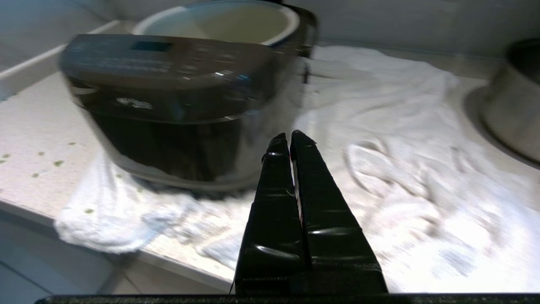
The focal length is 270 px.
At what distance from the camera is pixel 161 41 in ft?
0.949

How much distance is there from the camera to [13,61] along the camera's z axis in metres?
0.598

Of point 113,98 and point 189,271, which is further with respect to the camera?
point 189,271

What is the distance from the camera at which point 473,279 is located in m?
0.271

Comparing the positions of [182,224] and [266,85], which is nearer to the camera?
[266,85]

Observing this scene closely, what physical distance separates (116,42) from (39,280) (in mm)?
811

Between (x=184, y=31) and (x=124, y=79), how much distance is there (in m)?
0.263

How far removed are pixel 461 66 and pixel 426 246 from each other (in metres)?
0.556

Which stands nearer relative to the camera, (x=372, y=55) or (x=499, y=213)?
(x=499, y=213)

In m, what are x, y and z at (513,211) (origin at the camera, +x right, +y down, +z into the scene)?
(0.292, 0.068, 0.334)

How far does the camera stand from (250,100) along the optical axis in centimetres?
26.8

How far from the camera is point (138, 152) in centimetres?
32.2

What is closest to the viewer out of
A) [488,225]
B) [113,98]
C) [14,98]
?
[113,98]

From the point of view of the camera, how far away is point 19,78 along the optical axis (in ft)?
1.979

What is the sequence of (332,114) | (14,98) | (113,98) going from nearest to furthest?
(113,98) < (332,114) < (14,98)

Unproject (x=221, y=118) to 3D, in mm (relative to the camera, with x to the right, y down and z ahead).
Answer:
(-50, -36, 268)

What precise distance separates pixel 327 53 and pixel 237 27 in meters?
0.251

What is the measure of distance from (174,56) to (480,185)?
412 mm

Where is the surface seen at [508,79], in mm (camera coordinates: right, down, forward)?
(380, -124, 442)

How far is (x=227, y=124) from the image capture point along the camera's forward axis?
0.276 metres

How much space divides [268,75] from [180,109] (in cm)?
9.1

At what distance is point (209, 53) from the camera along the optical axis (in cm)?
26.5

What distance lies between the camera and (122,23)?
822 mm
